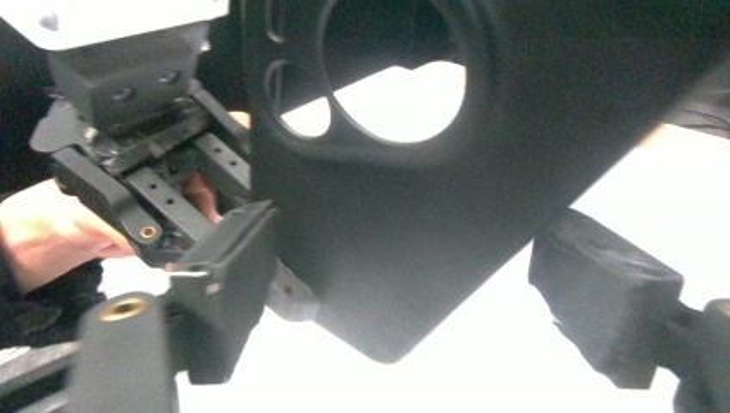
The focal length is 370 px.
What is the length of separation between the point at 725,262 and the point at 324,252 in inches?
11.94

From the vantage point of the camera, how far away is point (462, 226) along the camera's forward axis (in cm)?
8.2

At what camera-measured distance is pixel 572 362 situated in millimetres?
228

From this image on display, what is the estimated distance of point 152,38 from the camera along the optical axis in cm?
13.0

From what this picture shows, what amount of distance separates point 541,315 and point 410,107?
334 millimetres

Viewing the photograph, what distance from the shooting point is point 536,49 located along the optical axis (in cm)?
6.1

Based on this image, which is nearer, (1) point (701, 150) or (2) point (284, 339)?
(2) point (284, 339)

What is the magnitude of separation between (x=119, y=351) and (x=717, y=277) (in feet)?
1.116

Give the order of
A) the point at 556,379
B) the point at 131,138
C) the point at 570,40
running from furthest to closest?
the point at 556,379
the point at 131,138
the point at 570,40

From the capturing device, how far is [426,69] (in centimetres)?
62.4

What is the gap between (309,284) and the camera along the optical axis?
0.141 meters

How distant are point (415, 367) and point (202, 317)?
189 mm

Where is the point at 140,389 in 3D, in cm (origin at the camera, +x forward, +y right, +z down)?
(6.3, -3.8, 3.1)

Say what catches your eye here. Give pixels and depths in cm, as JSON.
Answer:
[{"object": "case", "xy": [448, 198], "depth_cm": 8.1}]

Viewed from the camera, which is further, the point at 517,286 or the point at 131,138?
the point at 517,286

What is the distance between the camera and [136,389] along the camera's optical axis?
63mm

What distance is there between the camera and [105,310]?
0.080m

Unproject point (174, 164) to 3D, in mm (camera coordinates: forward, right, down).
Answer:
(171, -87, -19)
